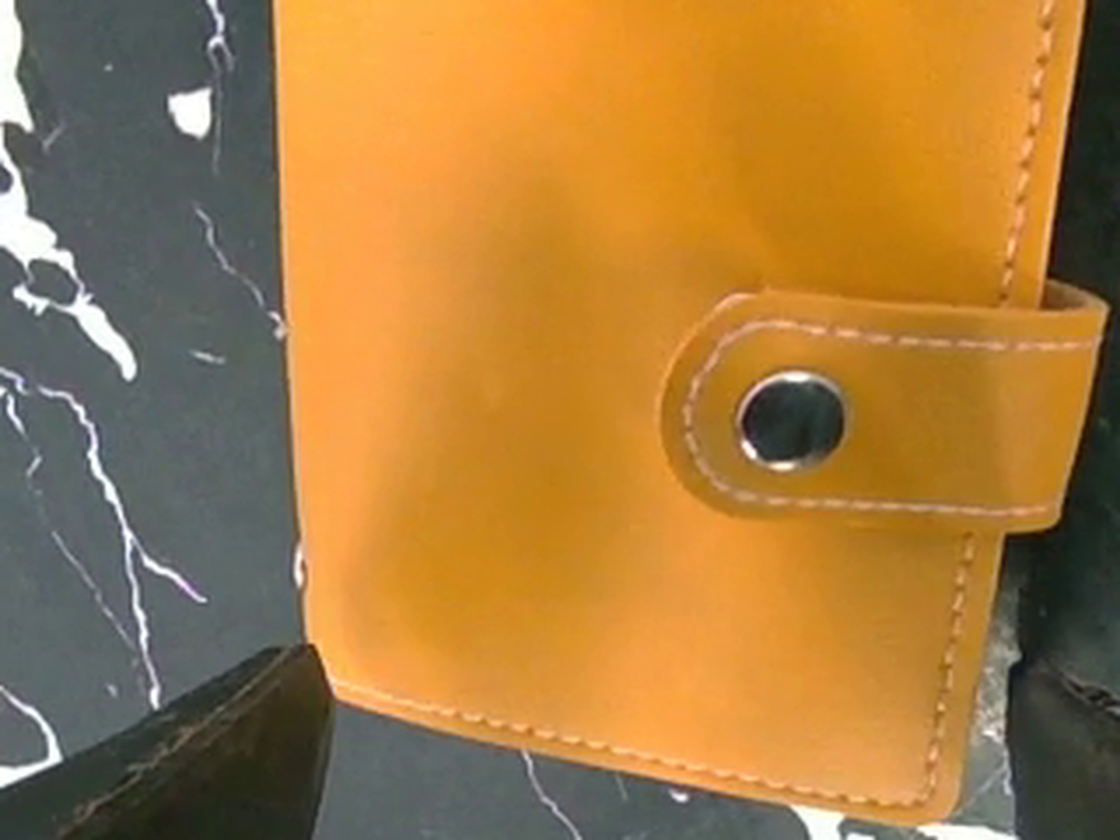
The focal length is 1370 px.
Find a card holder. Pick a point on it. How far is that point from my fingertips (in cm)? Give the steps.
Where the fingertips would meet: pixel (659, 680), depth ≈ 14.9 cm
Card holder: pixel (677, 26), depth ≈ 12.1 cm
Ahead = object depth − fingertip depth = 12.1 − 14.9 = -2.8 cm
Right of the fingertips ≈ 0.2 cm
Down from the fingertips ≈ -6.1 cm
Total distance = √(ahead² + right² + down²) = √((-2.8)² + 0.2² + (-6.1)²) = 6.7 cm
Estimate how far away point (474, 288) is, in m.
0.14
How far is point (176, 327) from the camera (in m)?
0.17
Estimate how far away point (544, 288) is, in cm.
13.3
